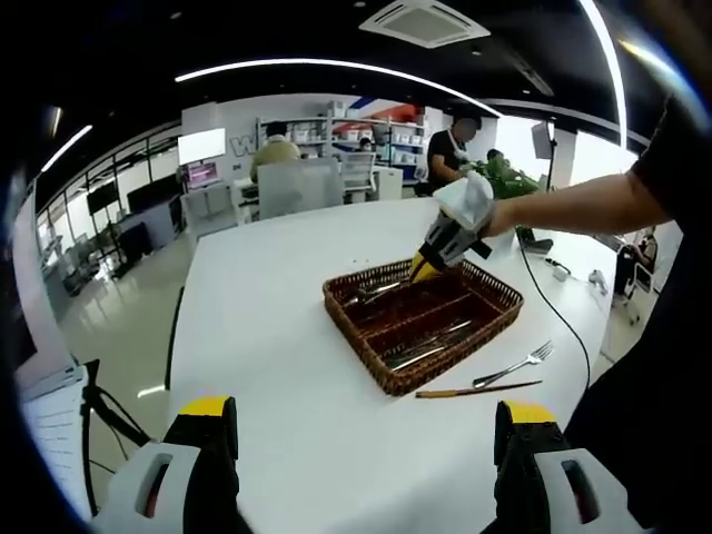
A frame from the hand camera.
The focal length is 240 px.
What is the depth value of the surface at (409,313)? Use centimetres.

That's 44.6cm.

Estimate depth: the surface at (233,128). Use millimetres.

3081mm from the camera.

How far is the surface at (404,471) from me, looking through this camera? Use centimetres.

21.7cm or so.

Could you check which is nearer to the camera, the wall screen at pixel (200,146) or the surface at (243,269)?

Pretty sure it's the surface at (243,269).

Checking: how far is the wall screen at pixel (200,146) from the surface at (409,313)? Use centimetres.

291.8cm or so.

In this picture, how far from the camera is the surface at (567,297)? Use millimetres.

Roughly 511mm from the viewpoint.

